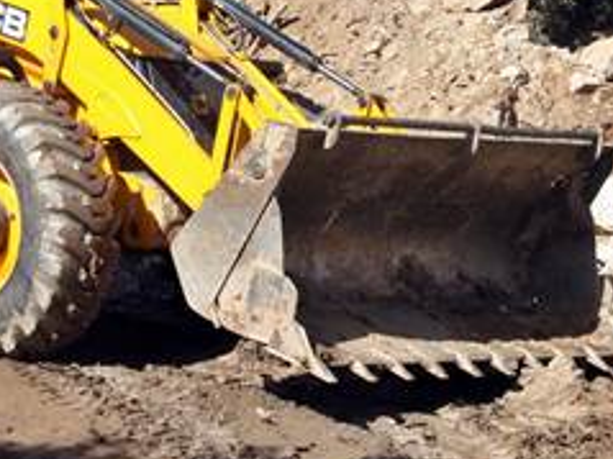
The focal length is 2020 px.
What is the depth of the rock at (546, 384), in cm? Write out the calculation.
Endpoints: (506, 400), (584, 374)
Physical size ≈ 35.8 cm
Size in pixels = sqrt((584 - 506)^2 + (400 - 374)^2) = 82 px
Distance = focal length * physical size / size in pixels = 2020 * 35.8 / 82 = 881.9 cm
